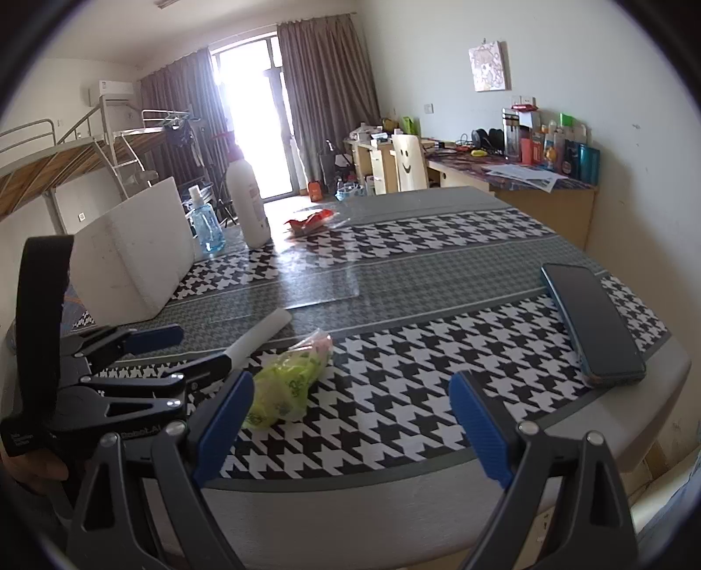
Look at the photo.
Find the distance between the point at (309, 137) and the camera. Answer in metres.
Approx. 3.12 metres.
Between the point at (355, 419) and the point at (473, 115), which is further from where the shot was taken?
The point at (473, 115).
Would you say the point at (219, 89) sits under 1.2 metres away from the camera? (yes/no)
No.
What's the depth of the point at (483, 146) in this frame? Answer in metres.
Approx. 1.01 metres.
